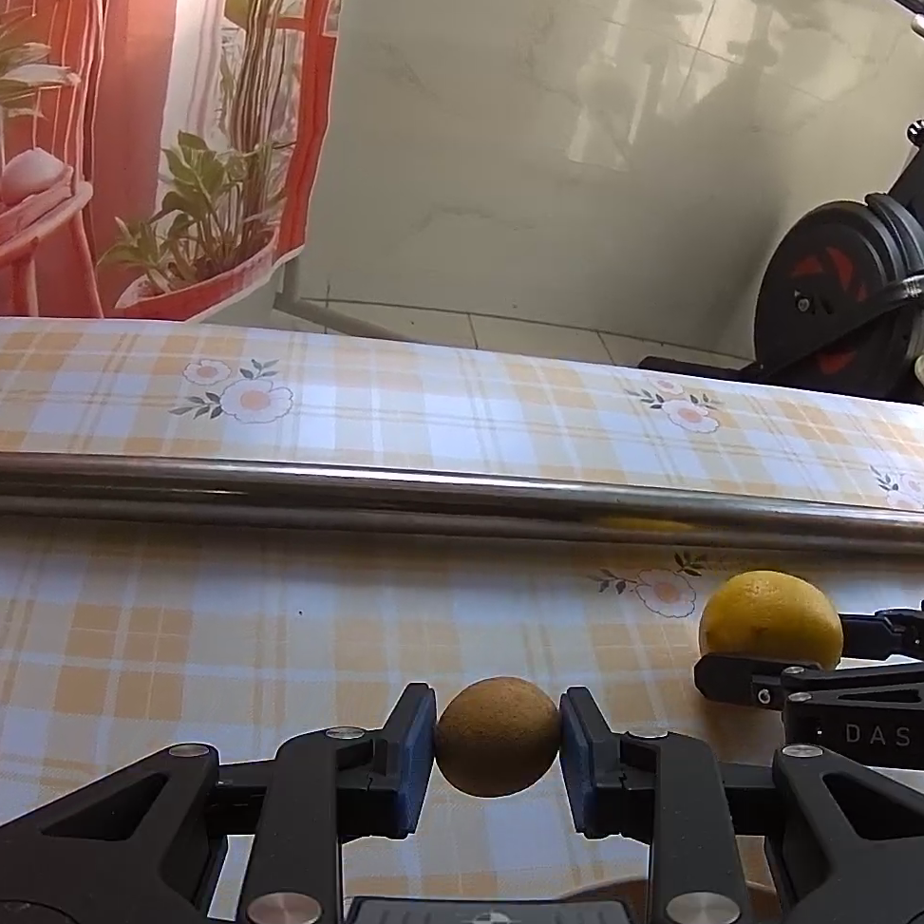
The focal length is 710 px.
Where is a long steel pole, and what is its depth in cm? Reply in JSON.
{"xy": [411, 495], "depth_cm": 29.5}
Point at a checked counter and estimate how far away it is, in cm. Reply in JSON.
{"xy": [79, 613], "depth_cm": 24.0}
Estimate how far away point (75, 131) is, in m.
0.542
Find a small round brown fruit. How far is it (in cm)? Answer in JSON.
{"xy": [497, 737], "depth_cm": 12.9}
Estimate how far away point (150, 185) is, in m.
0.704
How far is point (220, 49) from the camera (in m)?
0.672
